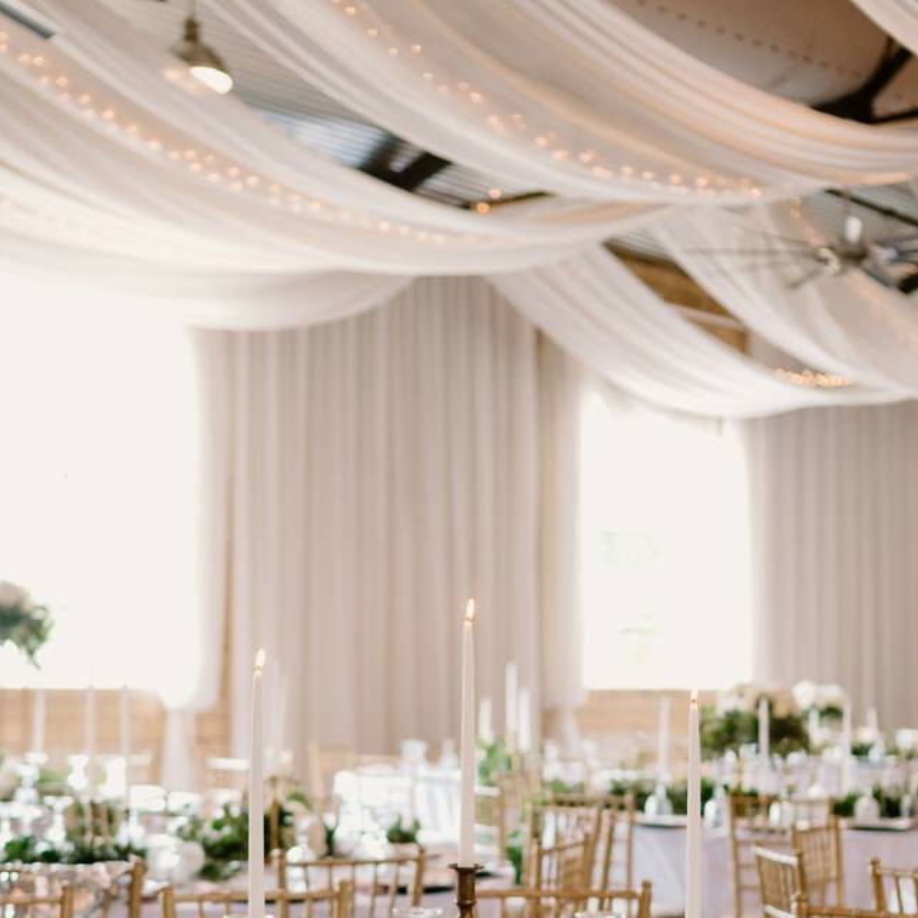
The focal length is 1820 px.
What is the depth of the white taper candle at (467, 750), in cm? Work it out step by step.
Edges: (471, 599), (466, 866)
Actual size: about 34.3 cm
Size in pixels = sqrt((471 - 466)^2 + (866 - 599)^2) = 267 px
Depth = focal length * actual size / size in pixels = 1820 * 34.3 / 267 = 233.8 cm
